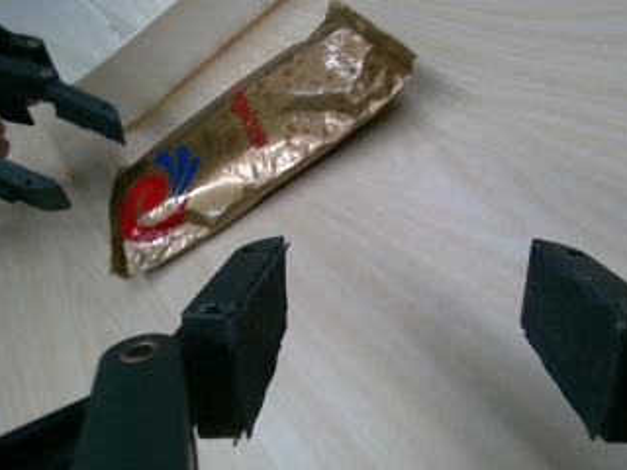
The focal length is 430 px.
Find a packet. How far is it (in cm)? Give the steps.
Position in the image: (263, 126)
Opposite edges: (112, 252), (384, 34)
Apparent size = sqrt((384 - 112)^2 + (252 - 34)^2) = 349 px
Actual size: about 19.1 cm
Distance = focal length * actual size / apparent size = 430 * 19.1 / 349 = 23.5 cm
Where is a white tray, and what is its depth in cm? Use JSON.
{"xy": [175, 49], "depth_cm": 31.6}
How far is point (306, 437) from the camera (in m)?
0.161
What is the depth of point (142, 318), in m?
0.225
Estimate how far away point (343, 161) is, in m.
0.230
